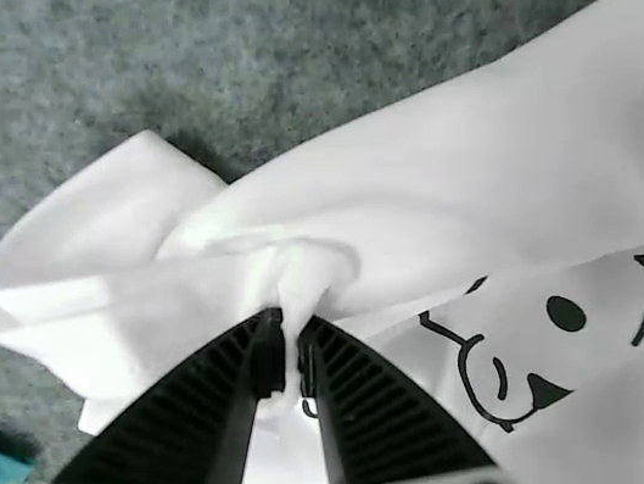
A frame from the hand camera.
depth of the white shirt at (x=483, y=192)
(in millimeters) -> 119 mm
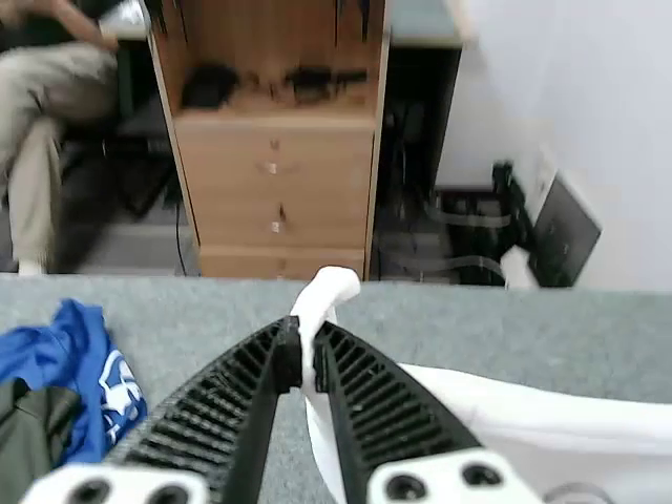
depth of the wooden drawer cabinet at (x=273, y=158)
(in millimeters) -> 1188 mm
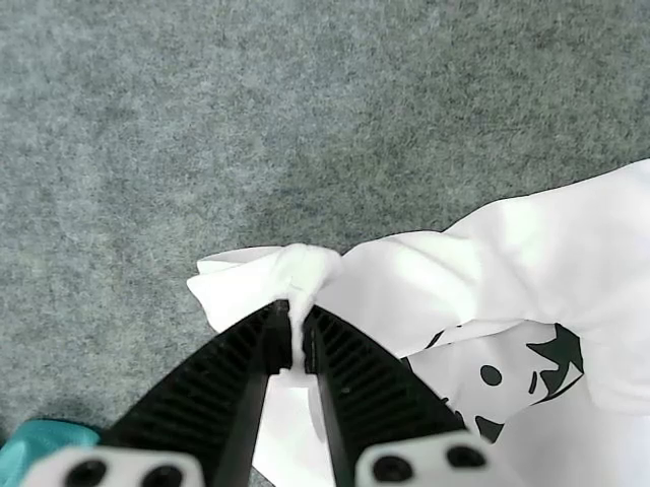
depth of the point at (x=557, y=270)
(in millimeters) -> 185 mm
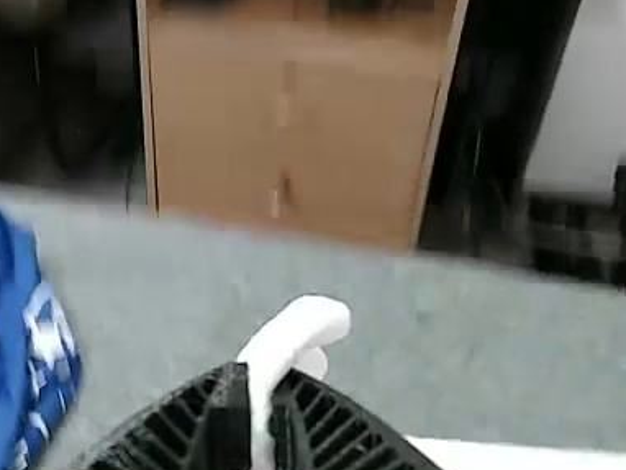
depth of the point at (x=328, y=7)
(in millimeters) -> 1327 mm
